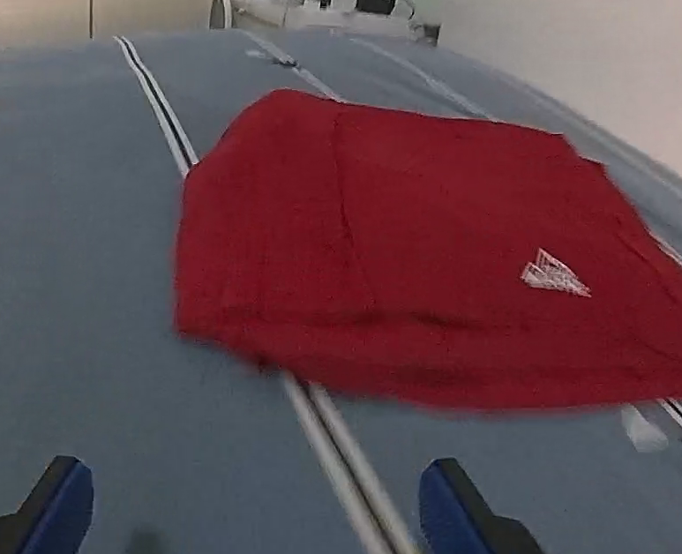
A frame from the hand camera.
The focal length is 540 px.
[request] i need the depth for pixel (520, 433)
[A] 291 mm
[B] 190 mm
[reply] B
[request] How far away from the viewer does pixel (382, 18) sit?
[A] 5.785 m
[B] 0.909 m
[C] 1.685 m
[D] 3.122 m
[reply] B
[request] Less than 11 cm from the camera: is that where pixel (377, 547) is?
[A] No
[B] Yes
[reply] A
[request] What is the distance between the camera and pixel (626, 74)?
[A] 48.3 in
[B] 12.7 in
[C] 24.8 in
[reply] C
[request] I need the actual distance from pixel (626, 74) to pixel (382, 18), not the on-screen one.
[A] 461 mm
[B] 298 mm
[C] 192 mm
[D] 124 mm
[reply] A
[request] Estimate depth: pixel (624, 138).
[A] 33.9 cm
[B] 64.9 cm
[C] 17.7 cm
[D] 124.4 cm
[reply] B
